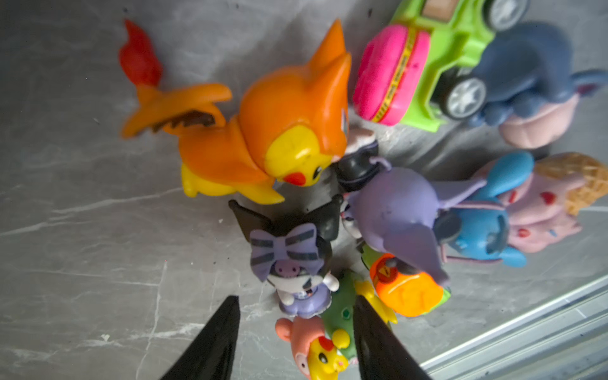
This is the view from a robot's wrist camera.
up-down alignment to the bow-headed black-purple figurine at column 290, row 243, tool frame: 3 centimeters up
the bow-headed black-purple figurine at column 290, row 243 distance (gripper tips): 3 centimeters
